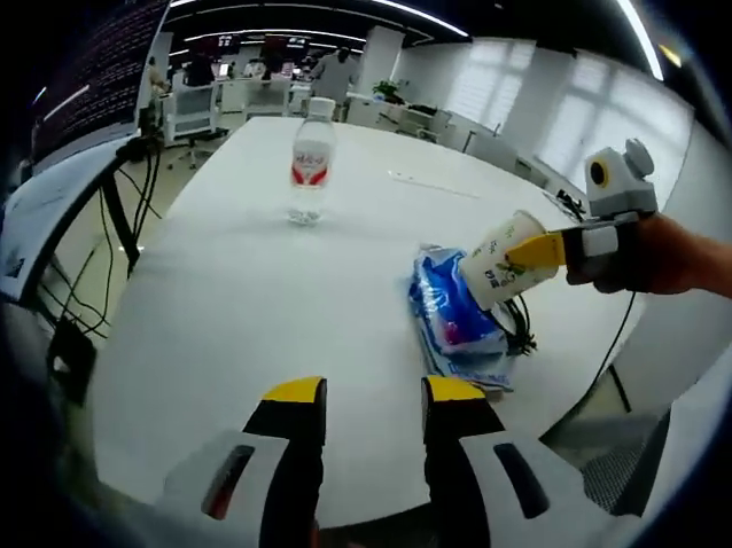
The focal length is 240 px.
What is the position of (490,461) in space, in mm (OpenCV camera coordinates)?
(33, 51, 45)

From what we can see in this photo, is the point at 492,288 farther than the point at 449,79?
No

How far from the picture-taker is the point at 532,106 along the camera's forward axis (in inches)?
81.47

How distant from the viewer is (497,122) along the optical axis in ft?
8.90

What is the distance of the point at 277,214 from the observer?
345mm

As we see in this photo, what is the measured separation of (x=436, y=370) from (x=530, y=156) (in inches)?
130.06

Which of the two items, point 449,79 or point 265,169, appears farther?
point 449,79

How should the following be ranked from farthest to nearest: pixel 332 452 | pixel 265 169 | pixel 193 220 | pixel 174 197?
pixel 174 197
pixel 265 169
pixel 193 220
pixel 332 452

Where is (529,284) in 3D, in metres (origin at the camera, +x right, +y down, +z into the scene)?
(0.140, 0.010, 0.175)

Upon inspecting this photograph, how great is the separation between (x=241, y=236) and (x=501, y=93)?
4144mm

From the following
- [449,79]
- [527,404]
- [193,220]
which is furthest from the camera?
[449,79]

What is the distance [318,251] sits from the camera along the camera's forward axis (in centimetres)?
31.0

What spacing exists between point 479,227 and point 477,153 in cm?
164.2

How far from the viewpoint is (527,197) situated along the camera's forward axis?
89.9 centimetres

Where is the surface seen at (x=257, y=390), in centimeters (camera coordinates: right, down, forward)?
(-9.3, 9.9, 17.5)

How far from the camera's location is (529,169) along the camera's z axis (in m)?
1.97

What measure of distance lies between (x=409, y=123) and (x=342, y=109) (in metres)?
1.11

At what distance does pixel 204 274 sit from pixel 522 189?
1320mm

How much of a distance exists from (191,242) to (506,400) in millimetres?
438

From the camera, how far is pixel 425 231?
412 mm

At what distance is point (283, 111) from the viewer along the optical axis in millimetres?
2024

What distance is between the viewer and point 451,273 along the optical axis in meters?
0.28

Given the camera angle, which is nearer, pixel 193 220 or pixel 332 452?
pixel 332 452
